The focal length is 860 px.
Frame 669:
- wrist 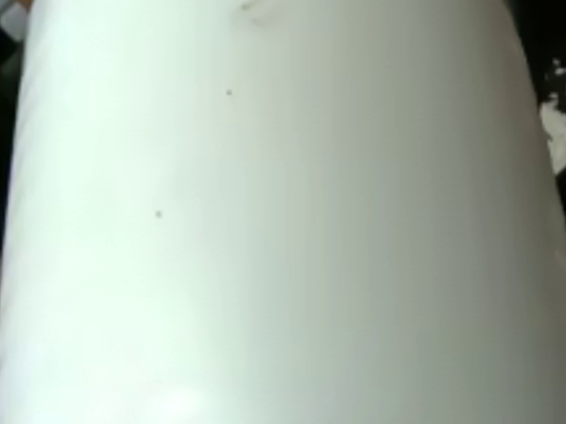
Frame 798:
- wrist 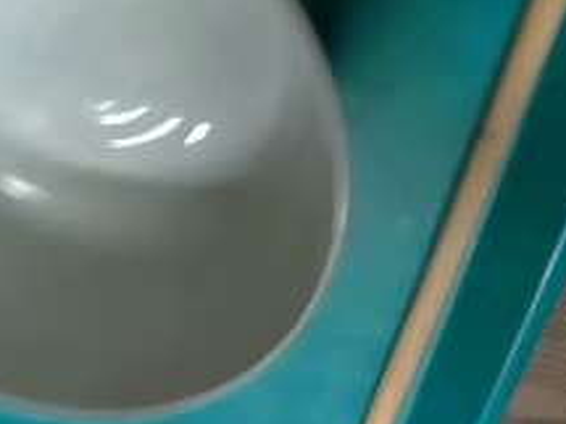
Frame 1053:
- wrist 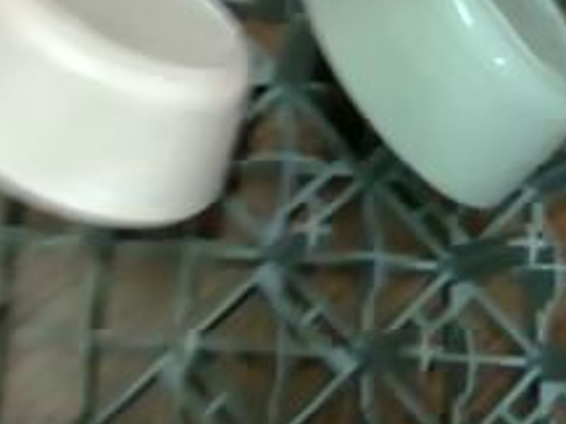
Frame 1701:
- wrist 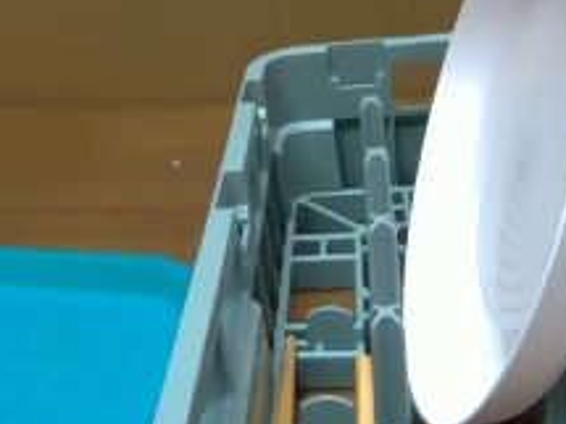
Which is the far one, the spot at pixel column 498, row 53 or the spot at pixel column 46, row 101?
the spot at pixel column 46, row 101
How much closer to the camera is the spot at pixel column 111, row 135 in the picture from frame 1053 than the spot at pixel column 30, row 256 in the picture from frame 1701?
0.211 m
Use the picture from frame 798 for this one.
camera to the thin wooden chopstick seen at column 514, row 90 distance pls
0.167 m
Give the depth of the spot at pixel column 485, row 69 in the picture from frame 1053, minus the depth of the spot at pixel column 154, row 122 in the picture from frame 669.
0.180 m
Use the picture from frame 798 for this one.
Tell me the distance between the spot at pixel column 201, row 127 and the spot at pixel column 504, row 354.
0.083 m
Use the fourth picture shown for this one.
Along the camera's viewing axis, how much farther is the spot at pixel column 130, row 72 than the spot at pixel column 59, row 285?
0.201 m
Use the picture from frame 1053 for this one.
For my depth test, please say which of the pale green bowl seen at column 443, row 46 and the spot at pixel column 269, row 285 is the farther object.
the spot at pixel column 269, row 285
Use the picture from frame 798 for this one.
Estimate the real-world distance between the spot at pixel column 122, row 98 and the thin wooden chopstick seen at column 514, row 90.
0.081 m
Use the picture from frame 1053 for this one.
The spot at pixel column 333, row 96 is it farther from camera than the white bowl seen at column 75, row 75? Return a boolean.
true
